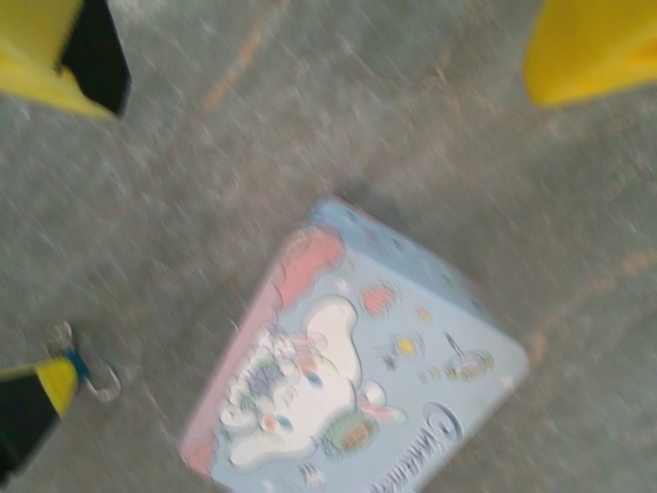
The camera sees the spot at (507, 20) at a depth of 20.7 centimetres.
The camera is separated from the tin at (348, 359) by 19.9 centimetres.
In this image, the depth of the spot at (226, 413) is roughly 22.2 centimetres.
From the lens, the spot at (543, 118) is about 22.0 centimetres away.
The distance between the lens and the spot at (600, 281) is 24.6 centimetres.
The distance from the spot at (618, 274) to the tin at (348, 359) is 17.6 centimetres.
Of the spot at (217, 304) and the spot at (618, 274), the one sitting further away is the spot at (217, 304).
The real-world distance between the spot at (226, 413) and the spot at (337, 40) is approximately 21.4 centimetres.
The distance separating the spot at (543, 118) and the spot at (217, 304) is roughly 23.7 centimetres.
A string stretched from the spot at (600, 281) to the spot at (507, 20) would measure 16.2 centimetres.
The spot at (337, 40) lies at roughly 22.0 centimetres from the camera.
